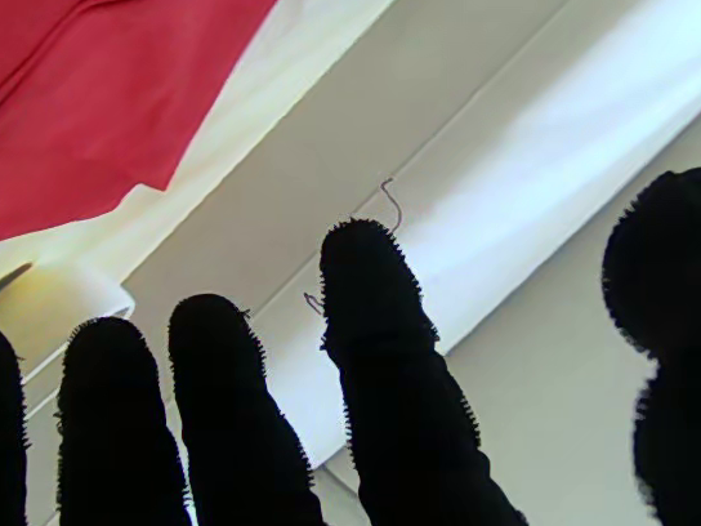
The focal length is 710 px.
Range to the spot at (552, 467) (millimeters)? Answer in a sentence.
The spot at (552, 467) has a depth from the camera of 336 millimeters.
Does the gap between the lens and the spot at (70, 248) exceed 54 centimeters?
nope
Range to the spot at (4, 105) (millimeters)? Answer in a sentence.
From where the picture was taken, the spot at (4, 105) is about 227 millimeters away.
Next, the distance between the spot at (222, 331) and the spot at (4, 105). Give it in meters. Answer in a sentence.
Going straight from the spot at (222, 331) to the spot at (4, 105) covers 0.152 meters.
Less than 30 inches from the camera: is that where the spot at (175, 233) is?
yep
